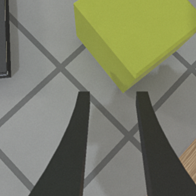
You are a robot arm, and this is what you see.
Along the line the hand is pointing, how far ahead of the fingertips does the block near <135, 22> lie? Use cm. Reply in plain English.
Measured along the approach axis, the fingertips are short of the block near <135, 22> by 2.3 cm.
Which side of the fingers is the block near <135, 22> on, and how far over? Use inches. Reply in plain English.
Measured left/right from the fingertips, the block near <135, 22> sits 0.4 in right.
